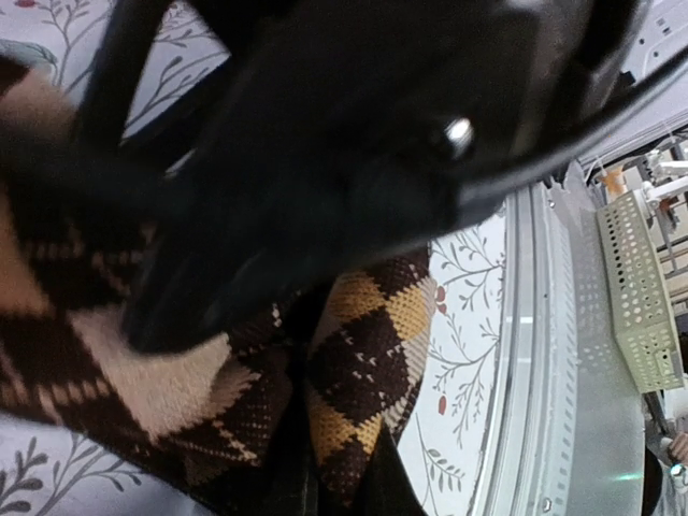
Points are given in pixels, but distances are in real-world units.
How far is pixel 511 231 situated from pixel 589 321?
169mm

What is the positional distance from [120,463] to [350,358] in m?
0.065

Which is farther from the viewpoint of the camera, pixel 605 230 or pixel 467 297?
pixel 605 230

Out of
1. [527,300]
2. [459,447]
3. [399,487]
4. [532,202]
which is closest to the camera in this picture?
[399,487]

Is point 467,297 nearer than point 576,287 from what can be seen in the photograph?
Yes

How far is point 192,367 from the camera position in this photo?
8.0 centimetres

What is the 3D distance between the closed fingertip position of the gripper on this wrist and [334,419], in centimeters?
2.4

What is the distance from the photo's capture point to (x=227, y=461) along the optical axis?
0.071 meters

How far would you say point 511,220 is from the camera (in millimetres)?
253

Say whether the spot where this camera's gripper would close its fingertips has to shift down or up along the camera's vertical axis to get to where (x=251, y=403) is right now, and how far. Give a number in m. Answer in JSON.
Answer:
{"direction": "up", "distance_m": 0.017}

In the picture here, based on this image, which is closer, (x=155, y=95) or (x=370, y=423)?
(x=370, y=423)

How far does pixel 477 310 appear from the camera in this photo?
0.605 feet

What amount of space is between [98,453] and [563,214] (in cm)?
44.3

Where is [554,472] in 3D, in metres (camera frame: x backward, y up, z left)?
(-0.185, -0.146, -0.142)

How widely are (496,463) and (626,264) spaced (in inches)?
17.08

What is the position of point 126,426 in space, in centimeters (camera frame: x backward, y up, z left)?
(-7.0, -4.1, 5.1)

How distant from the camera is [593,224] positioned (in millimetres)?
483

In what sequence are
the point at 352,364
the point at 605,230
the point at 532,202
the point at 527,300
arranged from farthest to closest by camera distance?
the point at 605,230 → the point at 532,202 → the point at 527,300 → the point at 352,364

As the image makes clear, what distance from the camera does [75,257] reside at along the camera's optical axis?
0.253 ft

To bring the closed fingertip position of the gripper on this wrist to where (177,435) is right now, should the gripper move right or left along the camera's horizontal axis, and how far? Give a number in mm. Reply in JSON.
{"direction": "left", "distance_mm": 38}

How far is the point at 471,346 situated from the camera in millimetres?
170

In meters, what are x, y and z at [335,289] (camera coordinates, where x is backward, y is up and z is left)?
(-0.100, -0.010, 0.001)

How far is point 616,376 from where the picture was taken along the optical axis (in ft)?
1.122

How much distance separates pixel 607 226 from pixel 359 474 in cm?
61.2

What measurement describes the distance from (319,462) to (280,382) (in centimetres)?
2.3

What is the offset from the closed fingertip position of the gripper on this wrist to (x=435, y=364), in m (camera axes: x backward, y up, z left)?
(-0.056, 0.003, -0.041)

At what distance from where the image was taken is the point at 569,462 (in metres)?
0.203
